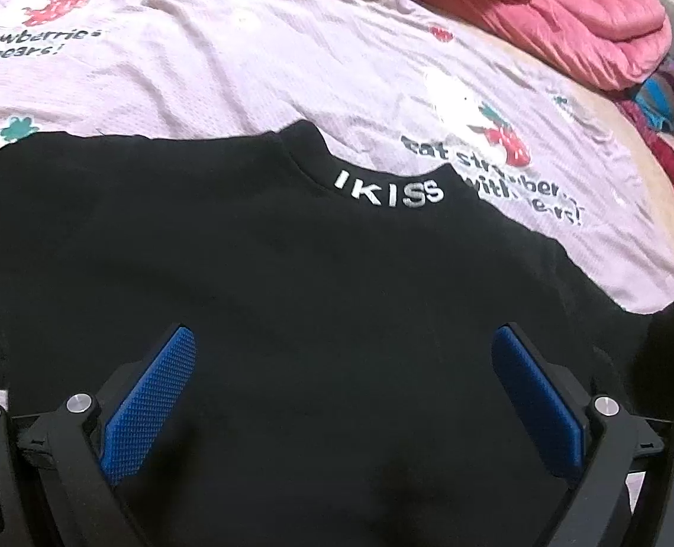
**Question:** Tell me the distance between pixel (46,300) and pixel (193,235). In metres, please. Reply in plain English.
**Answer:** Pixel (193,235) lies at a distance from pixel (46,300) of about 0.092 m.

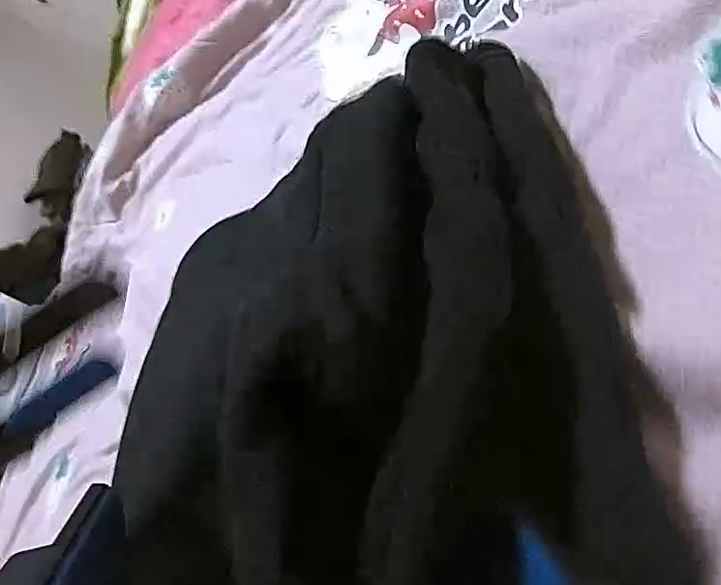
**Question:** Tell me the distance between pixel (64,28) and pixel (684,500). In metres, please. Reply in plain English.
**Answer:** Pixel (684,500) lies at a distance from pixel (64,28) of about 3.778 m.

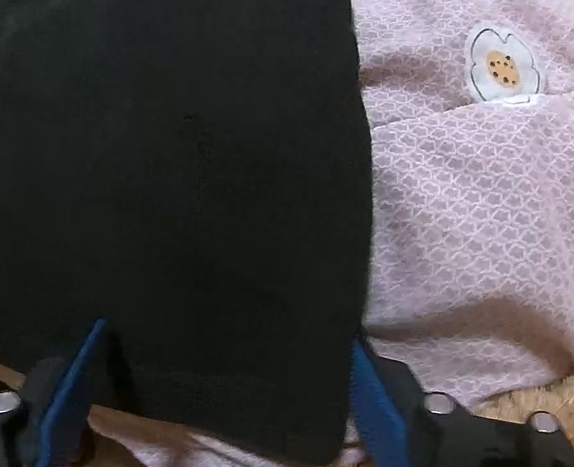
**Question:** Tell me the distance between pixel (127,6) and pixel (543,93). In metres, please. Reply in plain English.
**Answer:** Pixel (543,93) lies at a distance from pixel (127,6) of about 0.179 m.

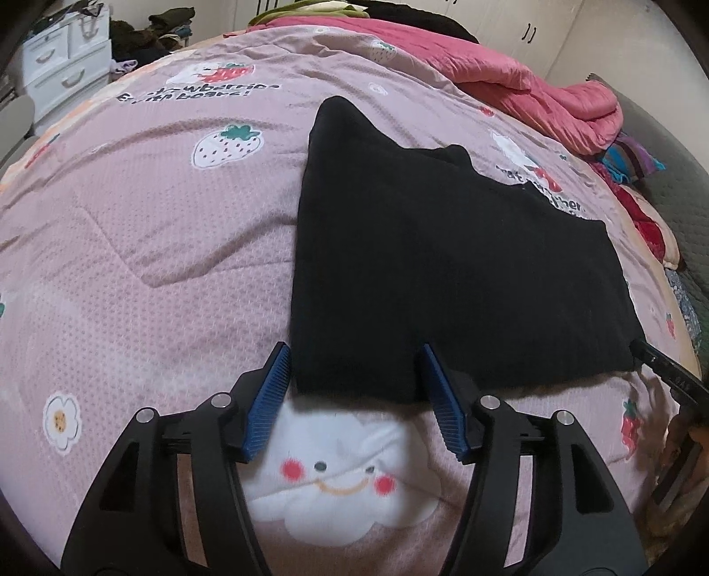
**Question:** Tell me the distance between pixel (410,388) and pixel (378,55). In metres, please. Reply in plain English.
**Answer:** Pixel (378,55) lies at a distance from pixel (410,388) of about 0.620 m.

